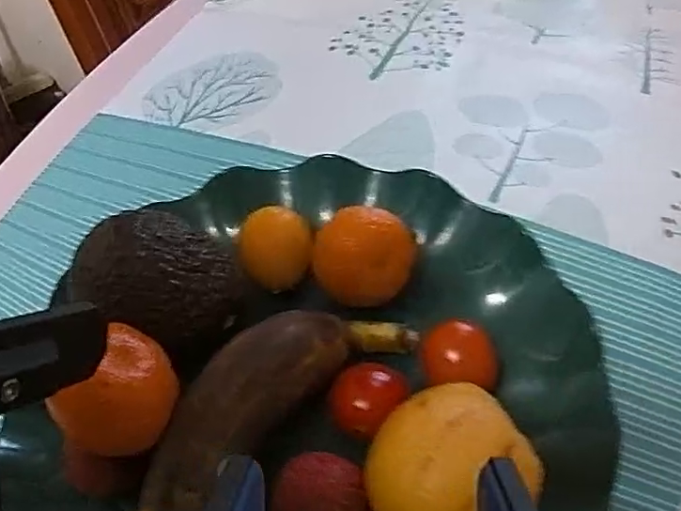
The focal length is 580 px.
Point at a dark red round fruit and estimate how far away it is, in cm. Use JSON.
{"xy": [369, 389], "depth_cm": 19.2}
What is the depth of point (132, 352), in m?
0.178
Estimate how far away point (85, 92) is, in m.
0.373
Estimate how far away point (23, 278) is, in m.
0.280
